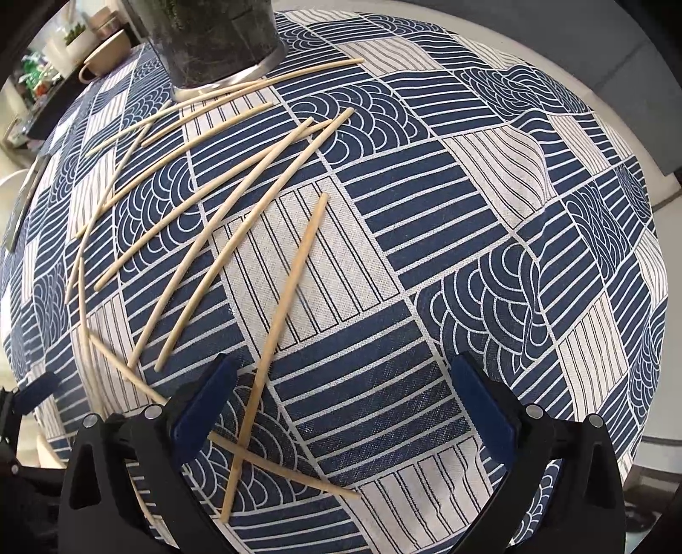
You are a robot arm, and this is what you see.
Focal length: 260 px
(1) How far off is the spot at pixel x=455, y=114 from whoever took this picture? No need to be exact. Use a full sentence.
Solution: The spot at pixel x=455, y=114 has a depth from the camera of 6 inches.
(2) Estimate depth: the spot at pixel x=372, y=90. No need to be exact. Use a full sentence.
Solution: Measured from the camera, the spot at pixel x=372, y=90 is 6 inches away.
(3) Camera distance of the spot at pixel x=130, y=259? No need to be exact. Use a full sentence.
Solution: From the viewpoint of this photo, the spot at pixel x=130, y=259 is 5 inches away.
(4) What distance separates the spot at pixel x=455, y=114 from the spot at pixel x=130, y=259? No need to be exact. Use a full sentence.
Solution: From the spot at pixel x=455, y=114 to the spot at pixel x=130, y=259 it is 9 inches.
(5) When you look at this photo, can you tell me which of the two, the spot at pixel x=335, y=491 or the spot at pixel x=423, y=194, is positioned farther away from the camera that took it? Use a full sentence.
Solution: For the spot at pixel x=335, y=491 versus the spot at pixel x=423, y=194, the deeper object is the spot at pixel x=423, y=194.
